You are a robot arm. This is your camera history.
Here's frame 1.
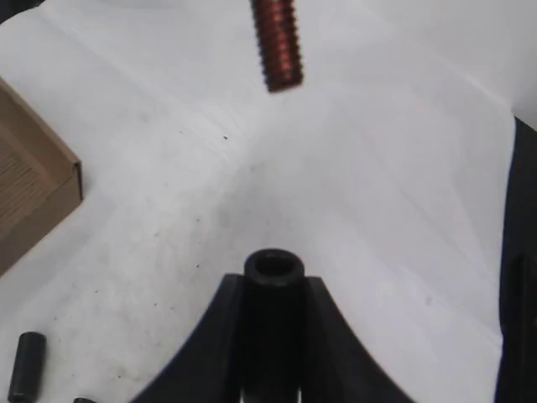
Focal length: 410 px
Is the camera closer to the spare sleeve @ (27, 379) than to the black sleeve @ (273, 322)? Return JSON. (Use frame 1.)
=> {"value": false}
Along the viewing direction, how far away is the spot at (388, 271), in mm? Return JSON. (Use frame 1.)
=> {"value_mm": 346}
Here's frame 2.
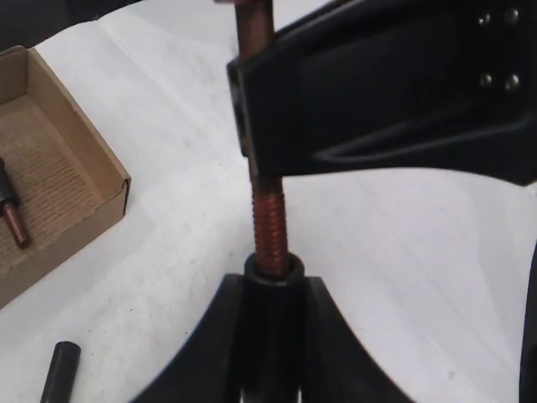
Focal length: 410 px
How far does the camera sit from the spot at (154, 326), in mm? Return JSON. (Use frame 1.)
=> {"value_mm": 276}
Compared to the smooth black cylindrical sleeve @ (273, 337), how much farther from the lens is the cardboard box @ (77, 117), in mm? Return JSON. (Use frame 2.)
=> {"value_mm": 204}
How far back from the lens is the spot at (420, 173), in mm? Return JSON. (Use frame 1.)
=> {"value_mm": 425}
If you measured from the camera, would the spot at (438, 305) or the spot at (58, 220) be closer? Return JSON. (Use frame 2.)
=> {"value": "spot at (58, 220)"}
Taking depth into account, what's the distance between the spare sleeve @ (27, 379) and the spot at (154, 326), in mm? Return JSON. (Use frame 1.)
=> {"value_mm": 75}
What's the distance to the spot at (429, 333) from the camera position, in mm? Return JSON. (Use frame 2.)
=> {"value_mm": 343}
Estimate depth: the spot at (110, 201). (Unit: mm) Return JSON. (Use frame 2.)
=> {"value_mm": 275}
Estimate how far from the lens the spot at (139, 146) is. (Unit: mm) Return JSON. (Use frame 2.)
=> {"value_mm": 363}
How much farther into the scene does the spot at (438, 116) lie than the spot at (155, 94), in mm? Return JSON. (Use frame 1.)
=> {"value_mm": 94}
